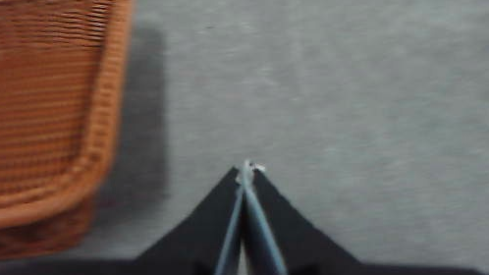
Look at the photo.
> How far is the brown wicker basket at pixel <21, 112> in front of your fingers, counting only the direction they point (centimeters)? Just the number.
20.6
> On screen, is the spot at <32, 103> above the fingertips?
yes
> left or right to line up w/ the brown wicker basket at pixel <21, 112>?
left
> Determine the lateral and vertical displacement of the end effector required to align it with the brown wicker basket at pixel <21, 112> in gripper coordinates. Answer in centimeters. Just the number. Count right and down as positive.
[-17.9, 7.0]
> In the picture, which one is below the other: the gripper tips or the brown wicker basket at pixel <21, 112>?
the gripper tips
